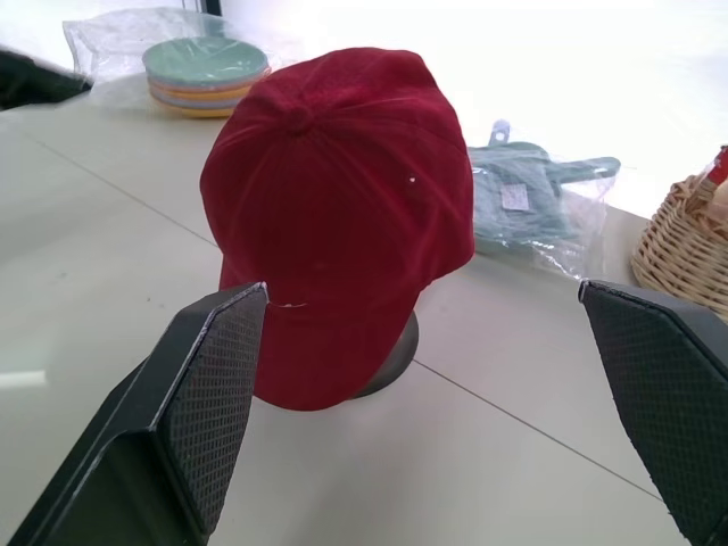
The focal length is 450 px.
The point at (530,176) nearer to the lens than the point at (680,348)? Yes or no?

no

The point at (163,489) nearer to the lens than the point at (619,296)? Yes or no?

yes

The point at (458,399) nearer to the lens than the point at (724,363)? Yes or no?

no

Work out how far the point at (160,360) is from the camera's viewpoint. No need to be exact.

0.07 meters

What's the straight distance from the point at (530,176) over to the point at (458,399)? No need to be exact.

0.25 meters

